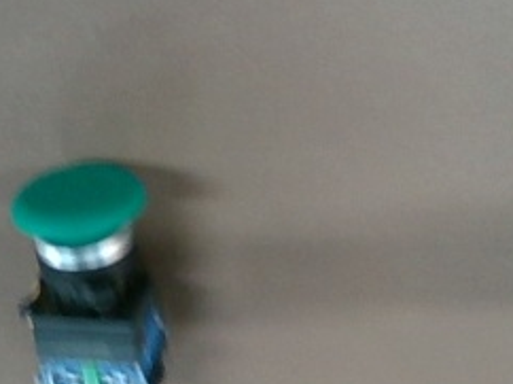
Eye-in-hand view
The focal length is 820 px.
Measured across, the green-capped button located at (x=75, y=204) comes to 38 mm.
